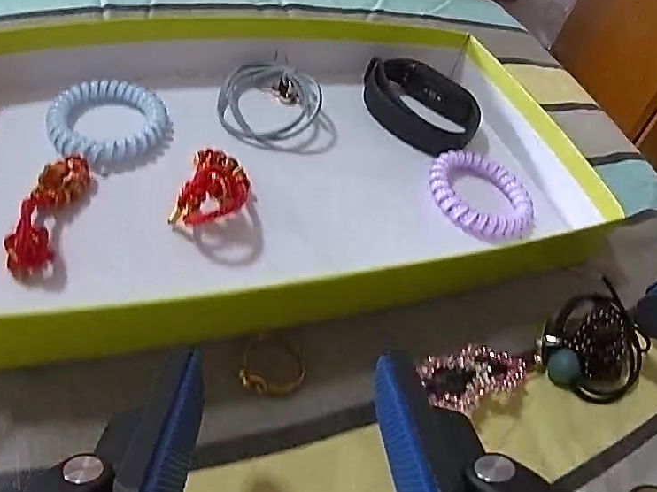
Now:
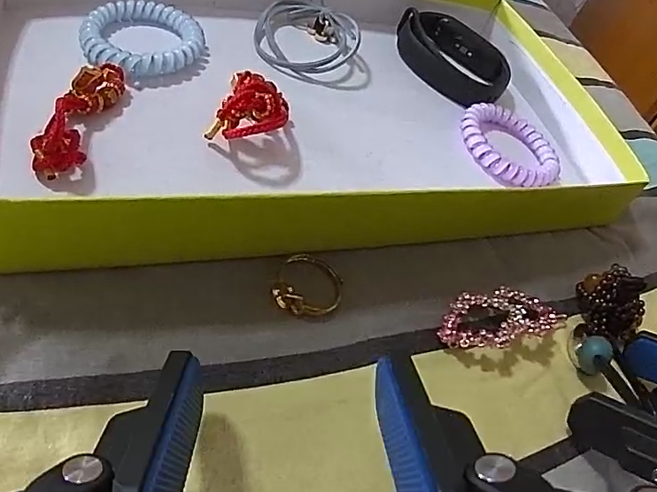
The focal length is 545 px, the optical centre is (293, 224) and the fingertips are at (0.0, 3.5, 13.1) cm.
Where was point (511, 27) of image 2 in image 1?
[480, 64]
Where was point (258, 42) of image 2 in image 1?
[222, 113]
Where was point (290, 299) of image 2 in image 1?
[255, 380]
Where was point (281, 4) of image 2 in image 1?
[244, 68]
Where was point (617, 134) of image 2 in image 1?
[590, 168]
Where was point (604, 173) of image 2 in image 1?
[580, 210]
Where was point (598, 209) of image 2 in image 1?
[571, 250]
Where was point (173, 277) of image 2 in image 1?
[144, 365]
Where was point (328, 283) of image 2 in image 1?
[292, 361]
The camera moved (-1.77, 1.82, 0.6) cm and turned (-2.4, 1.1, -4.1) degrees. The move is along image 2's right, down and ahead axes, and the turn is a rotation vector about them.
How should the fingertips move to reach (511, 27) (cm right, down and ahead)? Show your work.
Match in image 1: (480, 64)
Lens distortion: too large to triangulate
Depth by eye ≈ 29.1 cm
Right of the camera ≈ 13.0 cm
Down from the camera ≈ -11.7 cm
From the fingertips = (right, down, depth) - fingertips = (13.0, -11.7, 29.1) - (0.0, 3.5, 13.1) = (13.0, -15.2, 16.0) cm
Would closing now pinch that exact spot? no
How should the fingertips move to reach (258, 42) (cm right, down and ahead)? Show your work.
Match in image 1: (222, 113)
Lens distortion: too large to triangulate
Depth by eye ≈ 23.8 cm
Right of the camera ≈ -1.6 cm
Down from the camera ≈ -8.3 cm
From the fingertips = (right, down, depth) - fingertips = (-1.6, -8.3, 23.8) - (0.0, 3.5, 13.1) = (-1.6, -11.8, 10.7) cm
Would closing now pinch that exact spot? no
